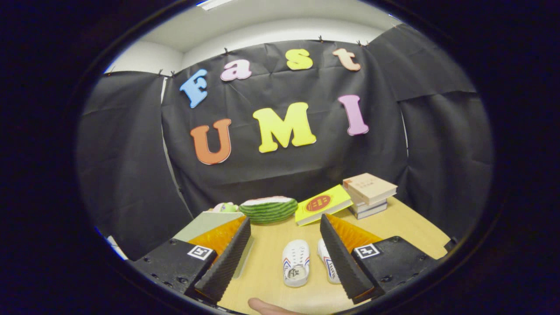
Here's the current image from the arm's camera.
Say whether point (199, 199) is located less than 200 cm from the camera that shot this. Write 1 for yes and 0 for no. 1
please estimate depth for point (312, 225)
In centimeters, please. Around 55.9 cm.
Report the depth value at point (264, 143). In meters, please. Somewhere near 0.824 m.
